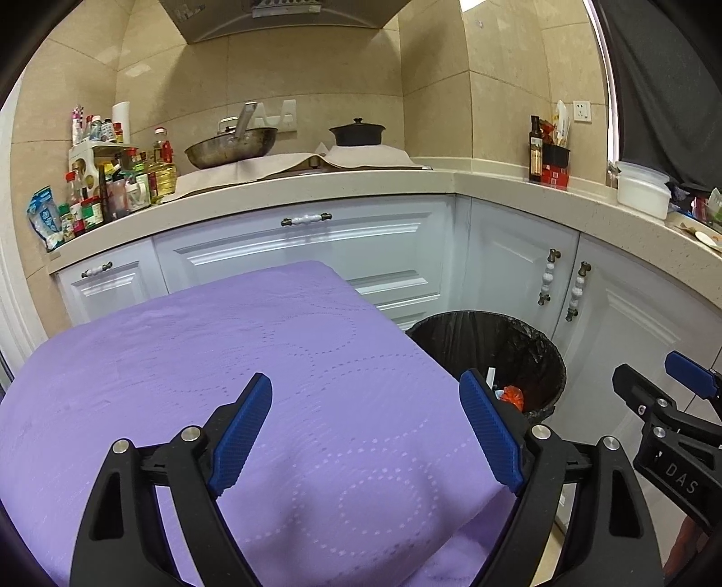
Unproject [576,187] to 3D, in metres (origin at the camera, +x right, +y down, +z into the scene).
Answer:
(0.795, -0.439, 0.753)

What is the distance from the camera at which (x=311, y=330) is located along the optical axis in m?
0.34

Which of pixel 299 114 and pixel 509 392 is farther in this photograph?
pixel 299 114

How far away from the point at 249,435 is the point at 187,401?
0.21 m

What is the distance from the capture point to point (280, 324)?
1.149 ft

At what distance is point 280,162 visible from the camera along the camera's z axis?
605 mm

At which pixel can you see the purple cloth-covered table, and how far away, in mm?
[226, 361], 286 mm

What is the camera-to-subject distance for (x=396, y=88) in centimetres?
98.1

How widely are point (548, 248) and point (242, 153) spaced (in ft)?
2.67

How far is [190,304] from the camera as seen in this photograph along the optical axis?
417 millimetres

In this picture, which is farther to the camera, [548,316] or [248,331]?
[548,316]

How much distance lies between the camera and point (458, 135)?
2.512 ft

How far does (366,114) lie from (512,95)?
24.85 inches

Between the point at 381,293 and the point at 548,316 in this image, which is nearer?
the point at 548,316

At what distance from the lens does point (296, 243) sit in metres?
0.64

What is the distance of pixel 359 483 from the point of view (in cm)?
16.8

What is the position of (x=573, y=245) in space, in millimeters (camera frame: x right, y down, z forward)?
(380, -106, 394)

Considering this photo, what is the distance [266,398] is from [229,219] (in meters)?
0.57
